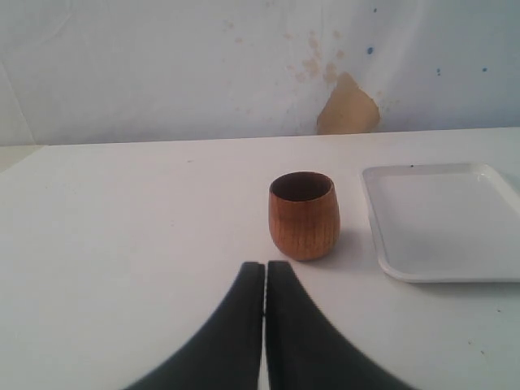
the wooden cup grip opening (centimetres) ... 7.2
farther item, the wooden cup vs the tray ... tray
